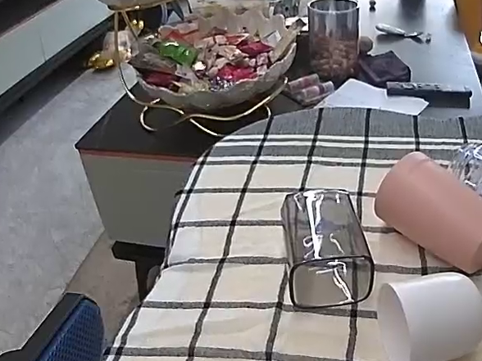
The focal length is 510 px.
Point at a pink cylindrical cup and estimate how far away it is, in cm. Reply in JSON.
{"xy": [423, 199], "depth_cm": 42.7}
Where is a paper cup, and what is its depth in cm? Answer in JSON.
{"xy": [432, 317], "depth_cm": 31.7}
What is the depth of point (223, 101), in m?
0.755
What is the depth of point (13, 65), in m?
1.622
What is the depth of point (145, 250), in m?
0.911
